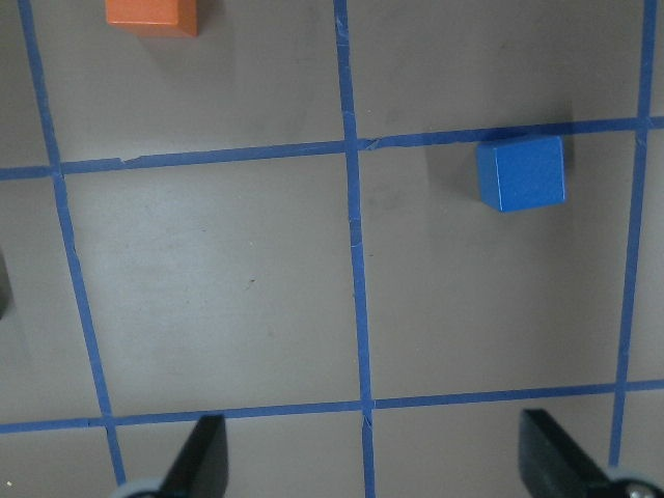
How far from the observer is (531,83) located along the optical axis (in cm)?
37.9

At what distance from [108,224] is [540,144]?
34.8 cm

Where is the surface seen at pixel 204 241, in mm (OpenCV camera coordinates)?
(-110, -7, 412)

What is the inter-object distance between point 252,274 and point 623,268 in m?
0.320

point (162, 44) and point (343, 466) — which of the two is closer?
point (162, 44)

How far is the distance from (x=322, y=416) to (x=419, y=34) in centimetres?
34.1

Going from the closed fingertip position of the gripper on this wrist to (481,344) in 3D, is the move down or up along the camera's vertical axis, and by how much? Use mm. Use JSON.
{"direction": "down", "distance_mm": 29}

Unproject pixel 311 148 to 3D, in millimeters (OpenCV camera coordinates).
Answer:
(-18, -82, 392)

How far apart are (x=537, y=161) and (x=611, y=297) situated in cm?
16.4

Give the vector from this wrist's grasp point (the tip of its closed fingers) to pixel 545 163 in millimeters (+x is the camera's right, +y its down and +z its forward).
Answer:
(139, -119, 185)

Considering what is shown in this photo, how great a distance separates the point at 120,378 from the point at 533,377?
379 millimetres

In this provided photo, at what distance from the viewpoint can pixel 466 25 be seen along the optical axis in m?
0.369

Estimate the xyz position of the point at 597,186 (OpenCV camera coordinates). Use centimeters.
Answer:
(21.8, -5.2, 39.9)

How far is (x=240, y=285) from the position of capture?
1.382 ft

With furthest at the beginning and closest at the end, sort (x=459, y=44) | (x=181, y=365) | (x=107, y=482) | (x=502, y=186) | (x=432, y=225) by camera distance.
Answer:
(x=107, y=482), (x=181, y=365), (x=432, y=225), (x=459, y=44), (x=502, y=186)

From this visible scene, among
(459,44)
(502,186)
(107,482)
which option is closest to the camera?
(502,186)

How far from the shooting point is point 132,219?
407 millimetres

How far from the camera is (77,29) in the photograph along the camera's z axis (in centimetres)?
37.1

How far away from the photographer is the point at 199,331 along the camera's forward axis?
43.2cm

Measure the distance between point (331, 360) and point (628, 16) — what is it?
0.368m

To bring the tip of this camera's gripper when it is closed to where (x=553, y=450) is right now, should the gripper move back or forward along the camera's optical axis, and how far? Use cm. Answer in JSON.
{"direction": "back", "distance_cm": 3.8}

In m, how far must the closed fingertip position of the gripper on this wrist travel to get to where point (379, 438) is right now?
0.324

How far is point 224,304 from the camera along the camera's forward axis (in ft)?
1.397

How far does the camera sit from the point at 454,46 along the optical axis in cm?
37.3

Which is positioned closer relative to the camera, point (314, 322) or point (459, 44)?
point (459, 44)

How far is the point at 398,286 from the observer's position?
421 mm

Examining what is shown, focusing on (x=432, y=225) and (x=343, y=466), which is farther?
(x=343, y=466)
